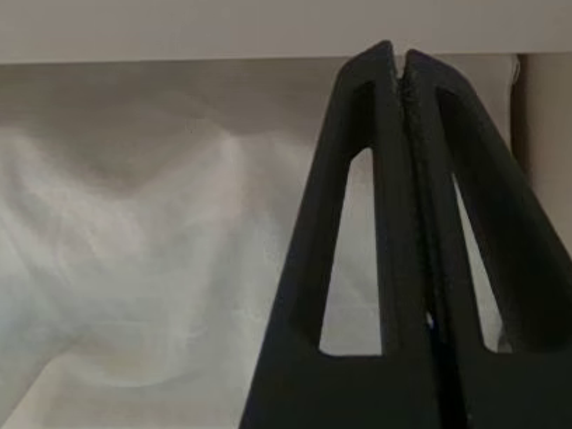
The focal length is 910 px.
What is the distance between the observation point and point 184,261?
71.9 cm

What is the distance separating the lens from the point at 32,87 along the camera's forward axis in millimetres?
719

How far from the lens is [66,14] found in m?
0.445

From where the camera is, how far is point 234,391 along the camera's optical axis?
0.757m

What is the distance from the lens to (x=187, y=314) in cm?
73.9

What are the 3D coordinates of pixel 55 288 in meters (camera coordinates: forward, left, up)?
(0.755, 0.185, -0.056)

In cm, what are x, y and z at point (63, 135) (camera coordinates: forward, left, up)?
(69.9, 16.8, 6.3)

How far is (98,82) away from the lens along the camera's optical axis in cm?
72.9

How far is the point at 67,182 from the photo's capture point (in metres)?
0.698

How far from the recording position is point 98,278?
743 millimetres

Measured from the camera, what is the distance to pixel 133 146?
697mm
